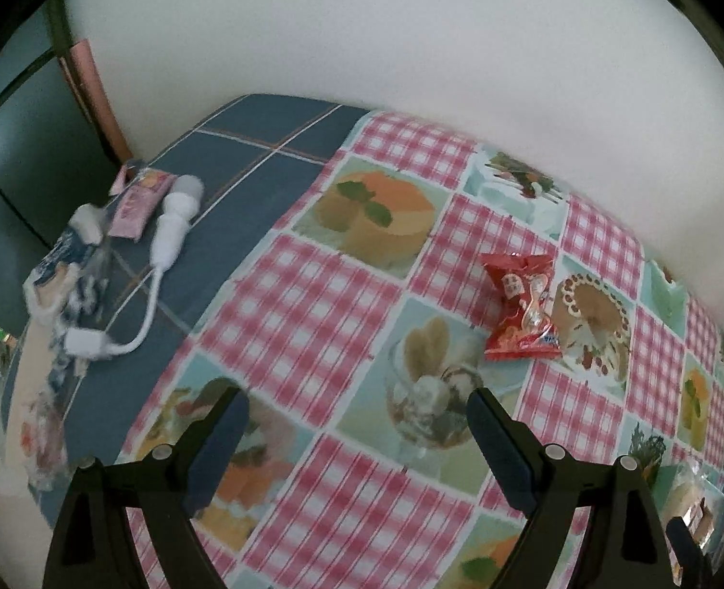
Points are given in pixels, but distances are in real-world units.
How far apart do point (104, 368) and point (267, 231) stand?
0.21 meters

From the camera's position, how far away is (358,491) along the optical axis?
16.3 cm

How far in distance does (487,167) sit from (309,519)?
1.163 ft

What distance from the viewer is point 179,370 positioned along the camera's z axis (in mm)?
198

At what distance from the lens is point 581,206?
25.9 cm

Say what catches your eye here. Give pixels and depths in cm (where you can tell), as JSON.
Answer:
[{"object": "small pink packet", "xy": [139, 201], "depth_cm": 25.2}, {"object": "blue-patterned pouch", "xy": [62, 274]}, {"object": "red snack packet", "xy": [522, 306], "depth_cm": 18.3}]

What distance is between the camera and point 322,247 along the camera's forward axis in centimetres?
25.2

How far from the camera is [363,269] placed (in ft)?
0.79

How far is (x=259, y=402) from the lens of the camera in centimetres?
19.1

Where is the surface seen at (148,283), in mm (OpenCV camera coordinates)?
(-209, -14, 235)

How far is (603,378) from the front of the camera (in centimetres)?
19.5

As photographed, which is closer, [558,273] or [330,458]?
[330,458]

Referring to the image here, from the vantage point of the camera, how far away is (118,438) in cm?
16.5

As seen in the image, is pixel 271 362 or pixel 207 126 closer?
pixel 271 362

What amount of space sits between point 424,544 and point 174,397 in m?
0.21

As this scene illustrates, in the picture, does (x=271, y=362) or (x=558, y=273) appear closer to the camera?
(x=271, y=362)

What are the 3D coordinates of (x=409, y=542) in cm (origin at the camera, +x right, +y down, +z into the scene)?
(3.3, 16.4, 14.4)
